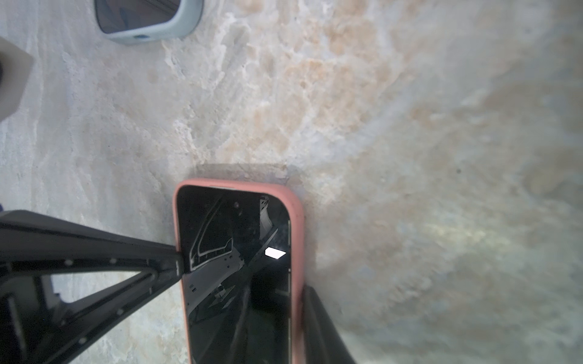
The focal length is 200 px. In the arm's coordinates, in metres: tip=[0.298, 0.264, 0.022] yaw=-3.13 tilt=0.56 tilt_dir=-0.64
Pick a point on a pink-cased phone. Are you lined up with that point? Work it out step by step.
Pink-cased phone: at (278, 191)
Going straight down, the gripper lands at: (274, 298)
Error right in the image ≈ 0.004 m
Error up in the image ≈ 0.048 m
Image right, in the arm's axes = (cos(yaw), sin(yaw)) = (cos(-3.13), sin(-3.13)) = (-1.000, -0.012)
Image up, in the arm's axes = (-sin(yaw), cos(yaw)) = (0.012, -1.000)
Move = error right × image right + error up × image up = 0.004 × (-1.000, -0.012) + 0.048 × (0.012, -1.000) = (-0.003, -0.048) m
Goal = tip + move = (0.298, 0.264) + (-0.003, -0.048) = (0.295, 0.216) m
Length of the move = √((-0.003)² + (-0.048)²) = 0.048 m
Lined up (within 0.02 m)? 0.048 ≥ 0.02, so no
